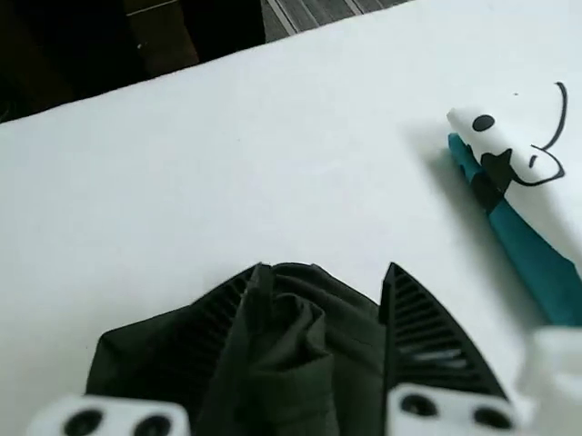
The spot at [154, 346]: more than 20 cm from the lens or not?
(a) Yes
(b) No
b
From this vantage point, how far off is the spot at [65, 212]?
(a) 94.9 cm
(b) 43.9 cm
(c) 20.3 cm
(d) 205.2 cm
c
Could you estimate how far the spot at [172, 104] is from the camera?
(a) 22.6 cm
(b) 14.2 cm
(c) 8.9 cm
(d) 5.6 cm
a
